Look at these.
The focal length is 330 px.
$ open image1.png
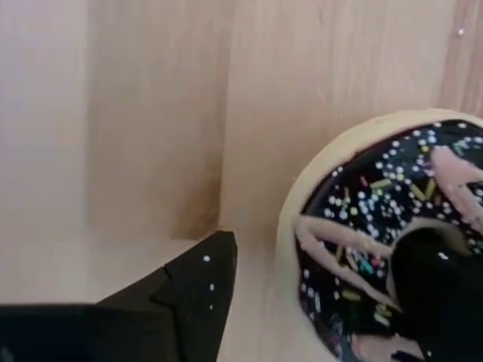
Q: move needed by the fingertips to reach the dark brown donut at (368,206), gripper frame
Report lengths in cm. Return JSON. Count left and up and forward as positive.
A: {"left_cm": -1.1, "up_cm": 2.2, "forward_cm": -2.4}
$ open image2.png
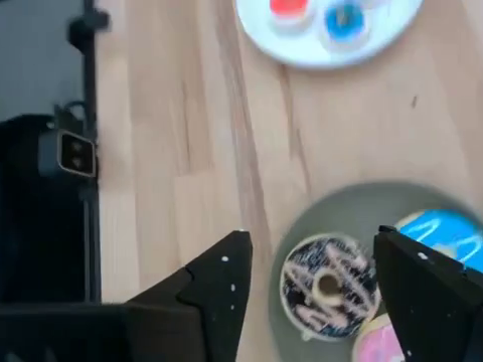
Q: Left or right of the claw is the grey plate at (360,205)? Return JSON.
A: {"estimate": "right"}
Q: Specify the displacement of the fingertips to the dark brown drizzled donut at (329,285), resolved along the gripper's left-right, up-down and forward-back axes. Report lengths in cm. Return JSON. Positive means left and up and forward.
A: {"left_cm": -2.7, "up_cm": -10.9, "forward_cm": 11.4}
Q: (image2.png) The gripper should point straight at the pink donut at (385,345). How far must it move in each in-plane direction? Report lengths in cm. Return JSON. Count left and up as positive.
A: {"left_cm": -6.4, "up_cm": -13.4}
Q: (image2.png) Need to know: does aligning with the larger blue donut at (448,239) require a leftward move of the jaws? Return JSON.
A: {"estimate": false}
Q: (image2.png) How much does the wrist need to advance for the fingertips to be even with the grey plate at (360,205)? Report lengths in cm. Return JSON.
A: {"estimate_cm": 16.7}
